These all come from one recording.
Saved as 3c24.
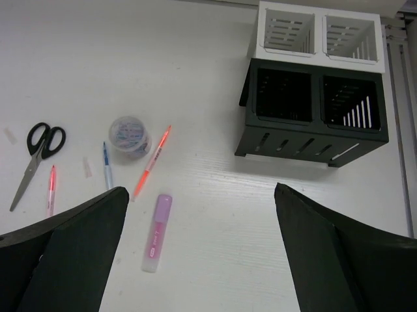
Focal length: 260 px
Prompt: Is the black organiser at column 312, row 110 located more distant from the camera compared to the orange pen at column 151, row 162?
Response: no

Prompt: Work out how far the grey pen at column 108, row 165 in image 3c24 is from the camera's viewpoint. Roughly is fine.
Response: approximately 437 millimetres

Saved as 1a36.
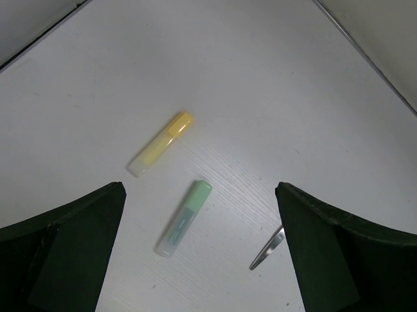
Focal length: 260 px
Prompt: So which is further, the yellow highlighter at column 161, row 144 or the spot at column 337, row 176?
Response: the spot at column 337, row 176

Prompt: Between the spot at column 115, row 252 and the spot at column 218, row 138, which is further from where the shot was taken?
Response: the spot at column 218, row 138

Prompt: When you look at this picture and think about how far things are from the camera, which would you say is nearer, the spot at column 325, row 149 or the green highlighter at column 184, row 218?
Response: the green highlighter at column 184, row 218

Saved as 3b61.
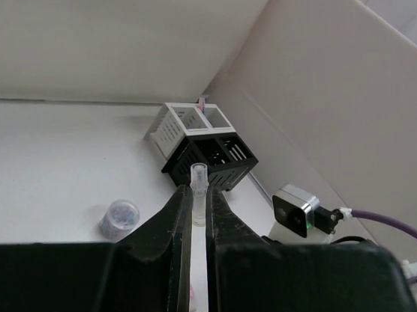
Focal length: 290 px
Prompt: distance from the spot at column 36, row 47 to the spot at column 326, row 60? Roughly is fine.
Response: approximately 701 millimetres

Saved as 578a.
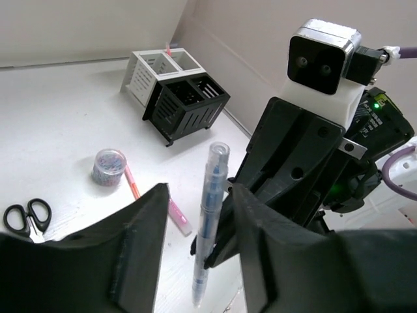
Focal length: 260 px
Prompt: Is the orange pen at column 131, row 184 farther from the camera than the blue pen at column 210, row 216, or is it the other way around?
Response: the orange pen

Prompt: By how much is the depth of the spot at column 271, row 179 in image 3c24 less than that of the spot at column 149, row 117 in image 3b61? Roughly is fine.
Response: 410 millimetres

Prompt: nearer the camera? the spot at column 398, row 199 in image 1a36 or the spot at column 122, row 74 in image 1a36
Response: the spot at column 122, row 74 in image 1a36

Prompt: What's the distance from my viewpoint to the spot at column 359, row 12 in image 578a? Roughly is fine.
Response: approximately 628 millimetres

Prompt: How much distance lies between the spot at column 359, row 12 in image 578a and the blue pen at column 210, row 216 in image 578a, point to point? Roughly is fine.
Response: approximately 742 millimetres

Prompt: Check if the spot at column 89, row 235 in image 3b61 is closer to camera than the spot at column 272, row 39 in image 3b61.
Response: yes

